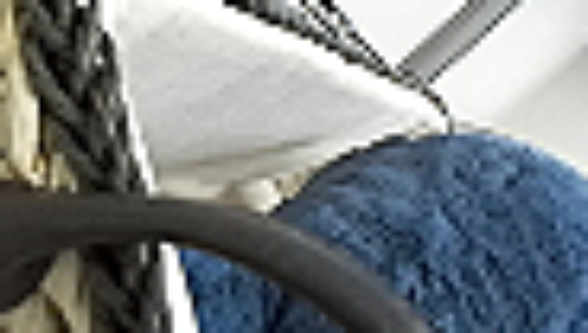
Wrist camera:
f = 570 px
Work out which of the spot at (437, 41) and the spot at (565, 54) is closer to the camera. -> the spot at (437, 41)
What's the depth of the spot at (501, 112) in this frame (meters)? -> approx. 4.01m
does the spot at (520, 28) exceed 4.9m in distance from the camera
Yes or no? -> no
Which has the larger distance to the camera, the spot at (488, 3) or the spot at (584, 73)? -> the spot at (584, 73)
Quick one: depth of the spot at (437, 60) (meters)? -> approx. 2.09m
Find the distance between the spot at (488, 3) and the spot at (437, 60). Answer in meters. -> approx. 0.28m
